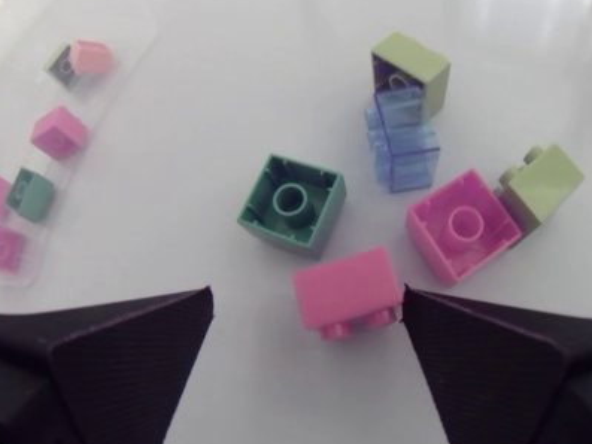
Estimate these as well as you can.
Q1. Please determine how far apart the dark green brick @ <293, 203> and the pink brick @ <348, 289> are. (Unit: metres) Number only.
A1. 0.048

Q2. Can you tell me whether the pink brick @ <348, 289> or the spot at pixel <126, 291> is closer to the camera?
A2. pink brick @ <348, 289>

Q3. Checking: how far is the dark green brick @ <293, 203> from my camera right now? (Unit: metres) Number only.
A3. 0.136

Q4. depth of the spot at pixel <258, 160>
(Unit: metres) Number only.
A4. 0.162

